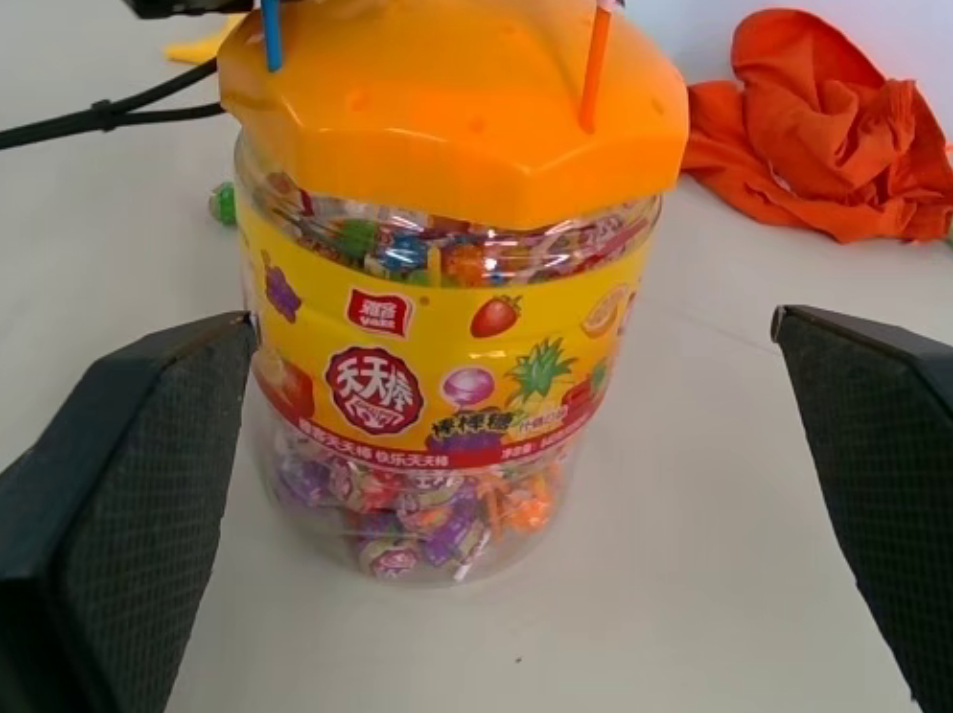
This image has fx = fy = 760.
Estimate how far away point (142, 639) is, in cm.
6.5
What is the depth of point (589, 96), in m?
0.186
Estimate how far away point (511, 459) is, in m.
0.254
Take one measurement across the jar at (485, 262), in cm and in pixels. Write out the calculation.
True size ≈ 12.8 cm
Opposite edges: (245, 284), (644, 249)
Size in pixels = √((644 − 245)² + (284 − 249)²) = 401 px
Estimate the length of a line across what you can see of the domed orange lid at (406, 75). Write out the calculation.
True size ≈ 13.1 cm
Opposite edges: (228, 42), (687, 129)
Size in pixels = √((687 − 228)² + (129 − 42)²) = 467 px
